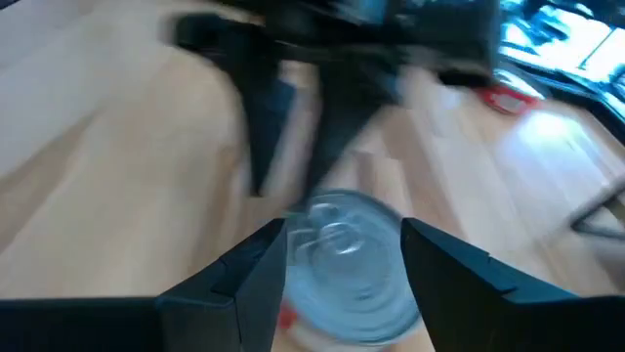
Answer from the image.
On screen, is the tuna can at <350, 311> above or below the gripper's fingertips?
below

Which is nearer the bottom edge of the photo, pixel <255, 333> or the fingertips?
pixel <255, 333>

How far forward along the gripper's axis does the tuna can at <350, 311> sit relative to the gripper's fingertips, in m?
0.030 meters

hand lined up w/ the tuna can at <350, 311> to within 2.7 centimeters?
no

